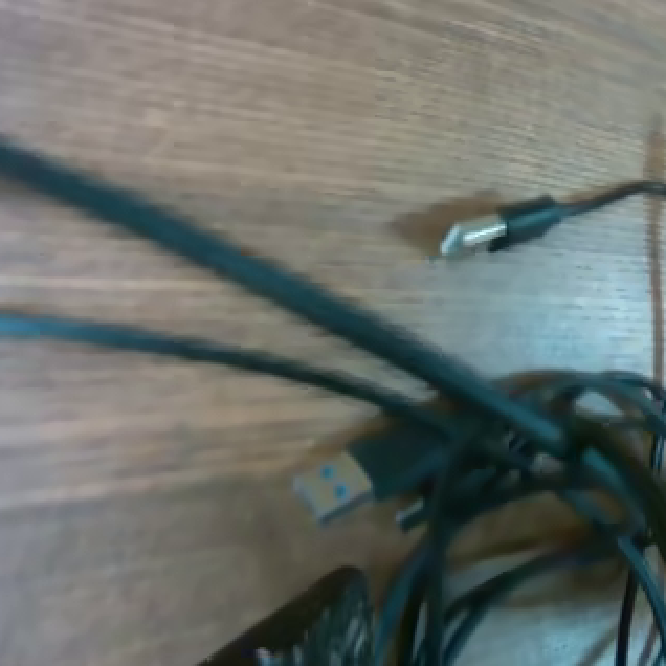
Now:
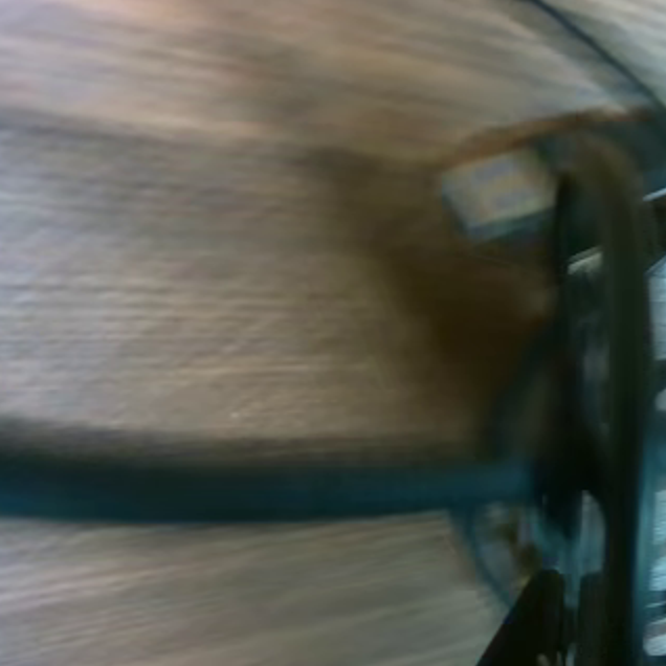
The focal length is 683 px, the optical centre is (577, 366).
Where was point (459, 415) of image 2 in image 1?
hidden
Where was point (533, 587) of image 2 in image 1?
on the gripper
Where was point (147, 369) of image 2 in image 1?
[77, 660]
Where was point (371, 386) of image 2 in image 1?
hidden
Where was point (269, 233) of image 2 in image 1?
[167, 544]
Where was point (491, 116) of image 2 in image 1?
[326, 430]
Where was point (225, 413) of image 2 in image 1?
out of view
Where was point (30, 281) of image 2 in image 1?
out of view
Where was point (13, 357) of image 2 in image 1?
out of view
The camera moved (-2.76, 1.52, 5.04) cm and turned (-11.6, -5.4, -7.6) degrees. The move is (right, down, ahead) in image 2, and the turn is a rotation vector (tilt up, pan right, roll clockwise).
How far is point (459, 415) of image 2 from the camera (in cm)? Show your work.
In image 1: hidden, so can't triangulate
Depth by eye ≈ 12.0 cm
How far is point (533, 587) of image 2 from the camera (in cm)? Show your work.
In image 1: it moves with the camera, so can't triangulate
Depth by eye ≈ 8.5 cm
